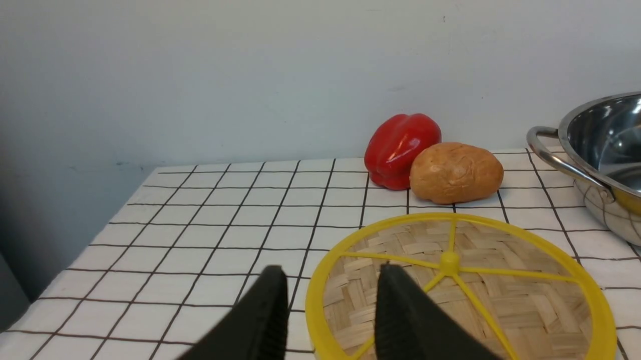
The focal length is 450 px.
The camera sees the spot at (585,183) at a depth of 0.39 meters.
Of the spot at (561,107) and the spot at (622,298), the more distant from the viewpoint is the spot at (561,107).
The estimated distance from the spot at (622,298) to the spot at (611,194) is 0.08 meters.
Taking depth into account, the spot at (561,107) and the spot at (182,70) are 0.46 meters apart.
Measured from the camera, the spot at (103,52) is 0.55 meters away.
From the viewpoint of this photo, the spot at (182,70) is 0.55 meters away.
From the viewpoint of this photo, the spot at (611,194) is 0.35 meters away.
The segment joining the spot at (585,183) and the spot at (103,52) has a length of 0.54 meters.
